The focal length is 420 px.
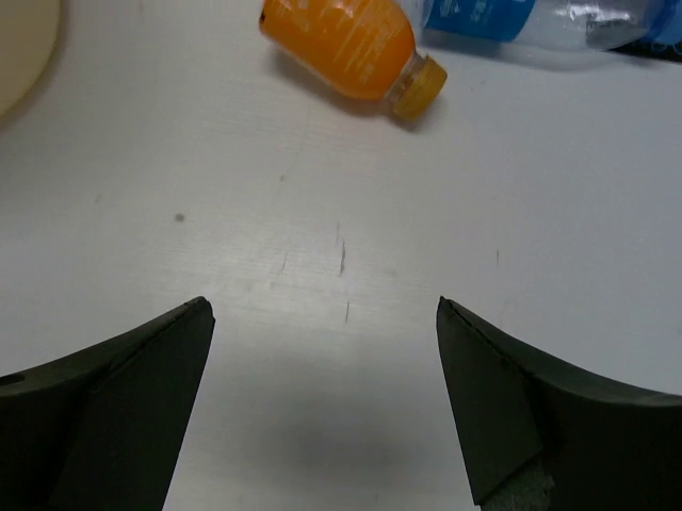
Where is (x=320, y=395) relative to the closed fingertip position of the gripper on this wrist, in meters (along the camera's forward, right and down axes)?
(0.113, -0.007, 0.068)

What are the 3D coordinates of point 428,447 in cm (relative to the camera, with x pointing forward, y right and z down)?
(26.2, 5.5, 11.7)

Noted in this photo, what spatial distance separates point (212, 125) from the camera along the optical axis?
286mm

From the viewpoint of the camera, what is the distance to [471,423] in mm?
111

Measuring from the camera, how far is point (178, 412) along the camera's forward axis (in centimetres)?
11.8

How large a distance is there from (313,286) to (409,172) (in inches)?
4.07

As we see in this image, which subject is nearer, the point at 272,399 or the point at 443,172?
the point at 272,399

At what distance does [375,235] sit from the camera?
282 millimetres

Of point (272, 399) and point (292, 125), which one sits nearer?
point (272, 399)

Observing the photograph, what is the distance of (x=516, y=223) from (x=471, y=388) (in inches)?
8.19

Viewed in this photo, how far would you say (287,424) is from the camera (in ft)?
0.849

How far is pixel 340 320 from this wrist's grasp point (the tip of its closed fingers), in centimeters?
12.4

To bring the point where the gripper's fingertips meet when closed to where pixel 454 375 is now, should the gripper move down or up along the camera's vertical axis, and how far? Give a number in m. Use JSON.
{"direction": "down", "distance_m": 0.018}

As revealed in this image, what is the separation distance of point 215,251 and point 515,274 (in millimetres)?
202

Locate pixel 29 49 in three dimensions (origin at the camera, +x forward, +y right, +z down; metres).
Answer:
(0.261, -0.197, -0.134)

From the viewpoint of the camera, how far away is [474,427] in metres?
0.109

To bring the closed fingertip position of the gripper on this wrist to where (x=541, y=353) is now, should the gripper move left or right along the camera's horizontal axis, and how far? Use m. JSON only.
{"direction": "right", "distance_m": 0.052}

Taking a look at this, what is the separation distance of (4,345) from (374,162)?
264 millimetres

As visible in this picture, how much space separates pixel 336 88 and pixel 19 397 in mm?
256

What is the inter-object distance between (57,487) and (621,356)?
1.043 ft

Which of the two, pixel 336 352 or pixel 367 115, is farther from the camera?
pixel 367 115

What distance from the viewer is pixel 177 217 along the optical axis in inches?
10.83

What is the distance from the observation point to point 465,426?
11.6 centimetres

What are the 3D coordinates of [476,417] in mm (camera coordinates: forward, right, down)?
(107, 35, 40)

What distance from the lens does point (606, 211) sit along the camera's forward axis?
0.295 m
